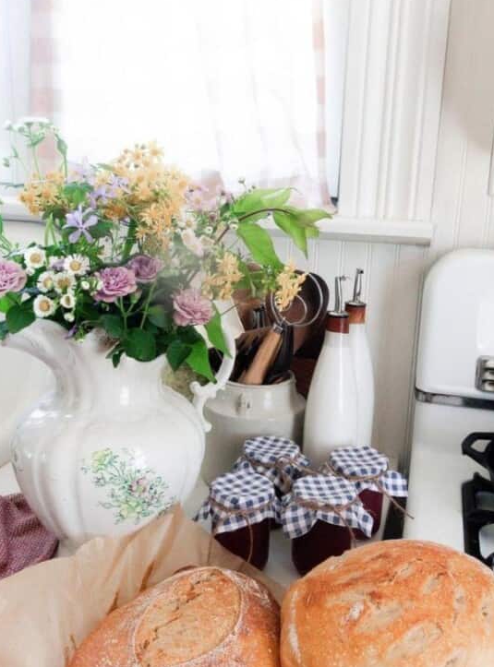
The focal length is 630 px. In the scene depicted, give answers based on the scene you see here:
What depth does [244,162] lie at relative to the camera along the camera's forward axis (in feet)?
3.35

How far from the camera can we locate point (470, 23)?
83cm

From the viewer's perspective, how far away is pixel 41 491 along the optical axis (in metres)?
0.61

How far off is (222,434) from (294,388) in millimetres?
115

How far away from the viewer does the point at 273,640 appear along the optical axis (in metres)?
0.48

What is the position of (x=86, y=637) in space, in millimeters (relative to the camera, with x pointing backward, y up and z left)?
(-507, -240, 127)

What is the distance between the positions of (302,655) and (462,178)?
2.20 ft

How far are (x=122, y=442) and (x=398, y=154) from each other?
565 millimetres

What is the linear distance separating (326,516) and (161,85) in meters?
0.78

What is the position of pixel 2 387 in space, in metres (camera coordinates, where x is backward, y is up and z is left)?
(-1.17, -0.10, 0.46)

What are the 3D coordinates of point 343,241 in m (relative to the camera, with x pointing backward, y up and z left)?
(-0.93, 0.14, -0.14)

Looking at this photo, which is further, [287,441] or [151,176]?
[287,441]

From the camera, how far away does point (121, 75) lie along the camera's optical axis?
1076 mm

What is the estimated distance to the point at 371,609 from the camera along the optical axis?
1.49 feet

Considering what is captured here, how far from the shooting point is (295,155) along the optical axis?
1006 millimetres

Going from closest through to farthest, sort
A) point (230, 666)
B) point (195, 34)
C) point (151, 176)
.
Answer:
point (230, 666)
point (151, 176)
point (195, 34)

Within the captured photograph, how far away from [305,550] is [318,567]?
0.13 m

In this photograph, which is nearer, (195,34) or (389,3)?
(389,3)

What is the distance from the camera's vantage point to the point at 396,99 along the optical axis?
87 cm

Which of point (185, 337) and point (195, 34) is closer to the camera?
point (185, 337)

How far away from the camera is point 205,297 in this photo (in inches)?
23.0

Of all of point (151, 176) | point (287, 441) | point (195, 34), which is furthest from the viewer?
point (195, 34)

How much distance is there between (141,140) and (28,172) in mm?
269
